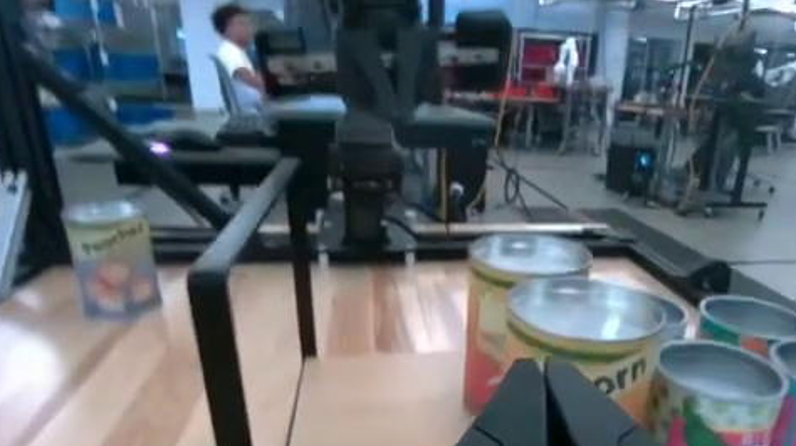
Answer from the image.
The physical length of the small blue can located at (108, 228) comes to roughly 112 mm.
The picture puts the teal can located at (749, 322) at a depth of 343 mm.
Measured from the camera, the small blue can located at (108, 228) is 496 mm away.
